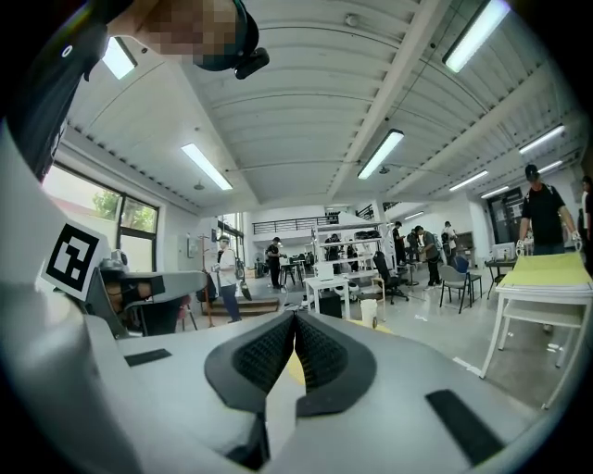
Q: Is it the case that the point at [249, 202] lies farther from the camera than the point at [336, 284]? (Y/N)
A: Y
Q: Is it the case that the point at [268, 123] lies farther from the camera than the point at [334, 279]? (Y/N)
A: N
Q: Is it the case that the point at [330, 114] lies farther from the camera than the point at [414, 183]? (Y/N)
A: N
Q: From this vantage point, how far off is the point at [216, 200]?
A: Approximately 10.9 ft
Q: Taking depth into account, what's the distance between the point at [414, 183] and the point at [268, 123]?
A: Approximately 12.9 ft
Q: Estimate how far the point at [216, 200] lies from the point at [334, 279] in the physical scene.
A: Approximately 11.2 ft
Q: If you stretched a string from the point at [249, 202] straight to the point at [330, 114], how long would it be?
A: Approximately 9.1 ft
